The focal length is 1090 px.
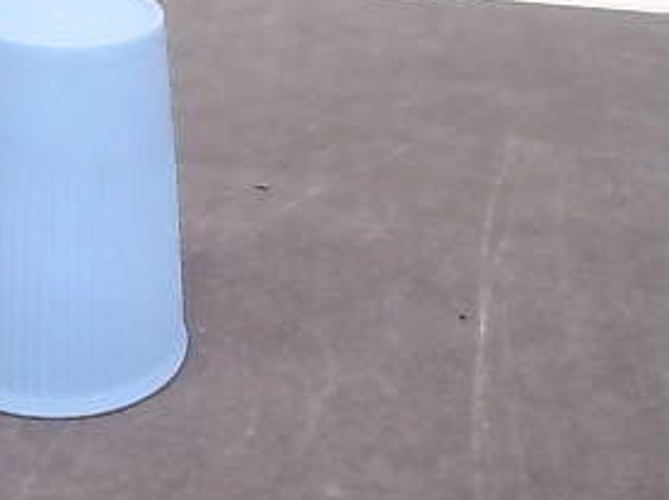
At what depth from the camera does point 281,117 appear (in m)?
0.522

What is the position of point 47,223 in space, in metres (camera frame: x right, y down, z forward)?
(-0.076, -0.007, 0.285)

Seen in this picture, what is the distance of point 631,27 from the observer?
27.59 inches

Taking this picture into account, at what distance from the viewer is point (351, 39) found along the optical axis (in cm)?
62.6

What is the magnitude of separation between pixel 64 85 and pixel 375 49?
1.194 ft

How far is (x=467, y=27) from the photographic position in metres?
0.666

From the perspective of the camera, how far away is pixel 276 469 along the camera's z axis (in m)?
0.306

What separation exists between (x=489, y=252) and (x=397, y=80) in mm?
175

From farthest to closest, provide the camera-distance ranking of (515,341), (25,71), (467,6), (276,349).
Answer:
(467,6) → (515,341) → (276,349) → (25,71)

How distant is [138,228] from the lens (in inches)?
11.85

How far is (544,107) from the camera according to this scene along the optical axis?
0.572 metres

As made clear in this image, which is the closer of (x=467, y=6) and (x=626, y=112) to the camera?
(x=626, y=112)

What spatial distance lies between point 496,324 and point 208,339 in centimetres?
10.2

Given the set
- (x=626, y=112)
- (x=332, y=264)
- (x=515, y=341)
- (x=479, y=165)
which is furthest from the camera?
(x=626, y=112)

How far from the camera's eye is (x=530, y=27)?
679mm

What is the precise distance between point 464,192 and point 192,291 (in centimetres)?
14.7

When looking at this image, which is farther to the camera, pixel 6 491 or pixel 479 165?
pixel 479 165

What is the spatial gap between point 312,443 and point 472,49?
0.370m

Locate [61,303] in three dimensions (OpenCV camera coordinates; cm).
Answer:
(-7.5, 1.4, 29.6)

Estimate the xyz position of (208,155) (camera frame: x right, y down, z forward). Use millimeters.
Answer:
(-54, -41, 475)

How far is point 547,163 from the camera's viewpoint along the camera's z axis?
0.515 m

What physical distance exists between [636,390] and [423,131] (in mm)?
199

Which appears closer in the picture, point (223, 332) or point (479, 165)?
point (223, 332)
